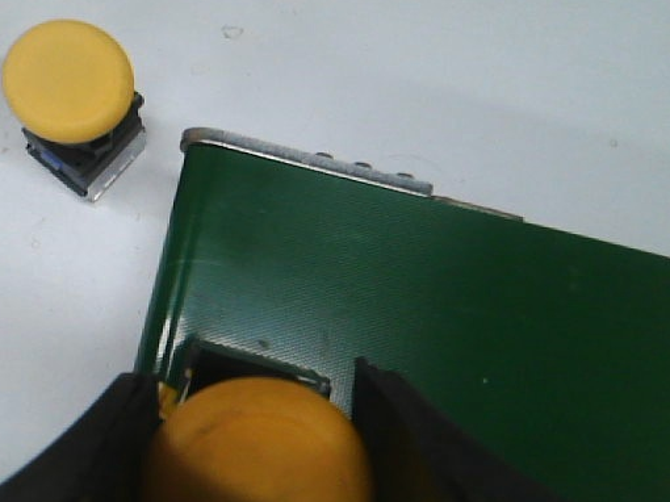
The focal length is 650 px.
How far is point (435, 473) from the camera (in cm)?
7.8
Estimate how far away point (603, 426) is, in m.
0.21
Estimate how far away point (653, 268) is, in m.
0.22
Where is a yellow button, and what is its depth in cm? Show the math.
Pixel: (66, 79)
Opposite edges: (3, 81), (133, 81)
Size in the image = 133 - 3 = 130 px
Physical size ~ 3.8 cm
Distance from the camera = focal length * physical size / size in the image = 650 * 3.8 / 130 = 19.0 cm
